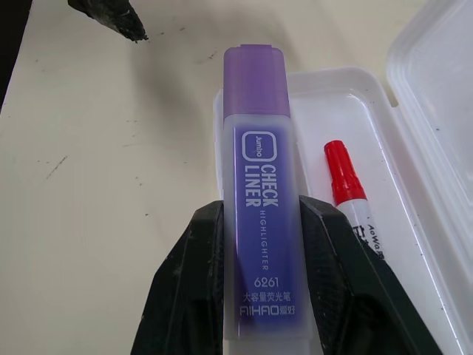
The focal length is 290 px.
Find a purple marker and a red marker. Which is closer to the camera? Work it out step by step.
Purple marker: at (267, 291), depth ≈ 8.0 cm
Red marker: at (349, 192), depth ≈ 13.4 cm
Depths: 8.0 < 13.4
Closer: purple marker
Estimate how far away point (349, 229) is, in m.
0.072
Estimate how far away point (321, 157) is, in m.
0.157
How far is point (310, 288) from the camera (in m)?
0.082
